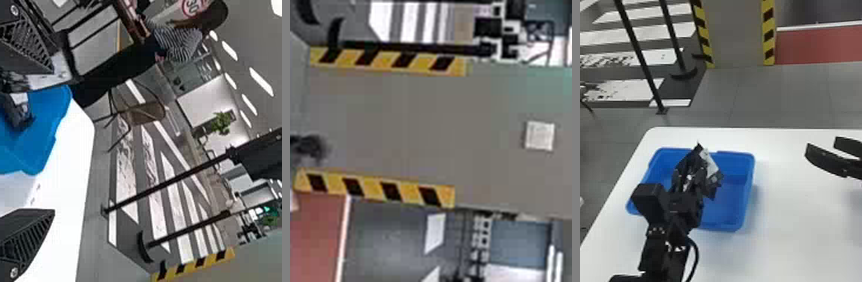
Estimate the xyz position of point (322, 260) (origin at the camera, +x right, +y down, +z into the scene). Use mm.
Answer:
(-640, 709, 2854)

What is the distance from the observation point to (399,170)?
2.234 metres

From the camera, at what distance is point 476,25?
6355 millimetres

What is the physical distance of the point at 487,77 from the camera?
7.350ft

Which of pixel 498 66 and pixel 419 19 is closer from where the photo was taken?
pixel 498 66

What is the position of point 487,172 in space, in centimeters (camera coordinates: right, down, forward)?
(25.1, 14.3, 218.2)

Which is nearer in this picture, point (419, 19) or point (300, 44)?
point (300, 44)

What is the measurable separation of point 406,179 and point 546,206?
24.92 inches

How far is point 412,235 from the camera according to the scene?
15.406 feet

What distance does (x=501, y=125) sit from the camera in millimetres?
2202

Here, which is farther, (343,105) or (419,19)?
(419,19)

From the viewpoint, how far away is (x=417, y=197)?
86.75 inches

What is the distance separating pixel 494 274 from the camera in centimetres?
765.3

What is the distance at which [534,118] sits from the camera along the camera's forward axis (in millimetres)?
2185

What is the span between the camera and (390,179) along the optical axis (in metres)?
2.235

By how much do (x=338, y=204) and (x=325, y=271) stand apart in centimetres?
40.7

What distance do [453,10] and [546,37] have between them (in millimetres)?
2233

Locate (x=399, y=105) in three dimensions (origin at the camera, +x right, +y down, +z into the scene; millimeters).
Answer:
(-146, -165, 2275)

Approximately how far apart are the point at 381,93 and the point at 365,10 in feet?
3.344

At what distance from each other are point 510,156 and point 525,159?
0.070 m

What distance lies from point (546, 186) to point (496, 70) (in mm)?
565
